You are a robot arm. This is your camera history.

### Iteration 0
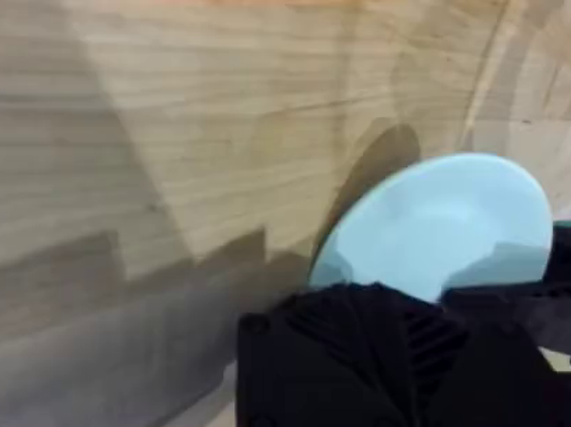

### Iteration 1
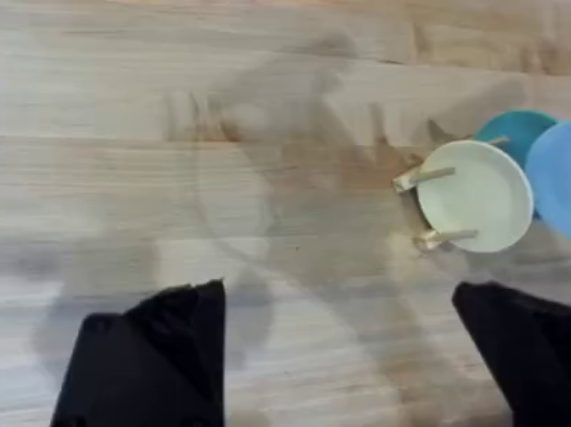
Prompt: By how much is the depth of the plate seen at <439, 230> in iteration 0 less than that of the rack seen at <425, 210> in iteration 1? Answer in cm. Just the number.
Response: 34.1

